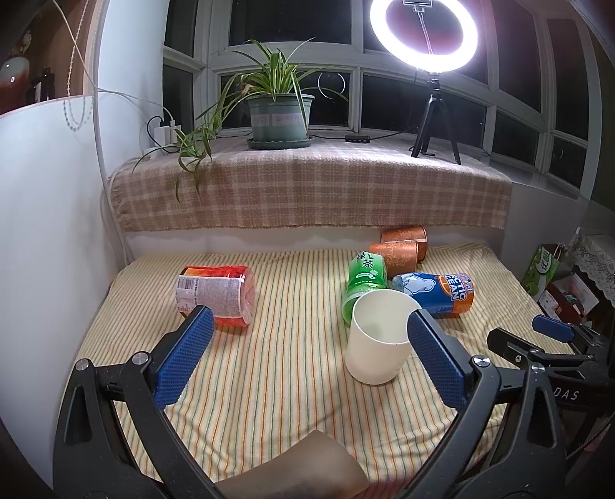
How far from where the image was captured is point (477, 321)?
30.1cm

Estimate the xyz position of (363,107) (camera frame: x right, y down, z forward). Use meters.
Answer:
(0.273, -0.673, 1.018)

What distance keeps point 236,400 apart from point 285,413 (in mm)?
57

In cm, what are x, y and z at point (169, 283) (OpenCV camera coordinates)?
(-25.7, 7.5, 38.1)

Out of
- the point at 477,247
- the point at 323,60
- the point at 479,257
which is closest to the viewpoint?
the point at 479,257

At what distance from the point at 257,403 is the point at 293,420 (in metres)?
0.04

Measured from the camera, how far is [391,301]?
9.57 inches

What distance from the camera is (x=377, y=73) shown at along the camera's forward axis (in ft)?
2.98

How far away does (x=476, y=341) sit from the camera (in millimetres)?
265

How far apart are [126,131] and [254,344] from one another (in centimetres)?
57.1

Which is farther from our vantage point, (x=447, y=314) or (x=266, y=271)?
(x=266, y=271)

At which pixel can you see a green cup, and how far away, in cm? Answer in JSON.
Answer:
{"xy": [365, 280], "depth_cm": 31.4}

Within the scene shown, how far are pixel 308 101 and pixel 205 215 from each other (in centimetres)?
32.3

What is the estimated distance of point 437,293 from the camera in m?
0.29

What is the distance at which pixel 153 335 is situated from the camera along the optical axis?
0.910ft

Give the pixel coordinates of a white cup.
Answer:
(379, 338)

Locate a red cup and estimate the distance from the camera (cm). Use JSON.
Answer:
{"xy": [215, 295], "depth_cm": 27.3}

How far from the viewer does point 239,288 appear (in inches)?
10.93

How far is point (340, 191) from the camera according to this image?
41.5 cm

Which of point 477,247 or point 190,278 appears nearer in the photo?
point 190,278
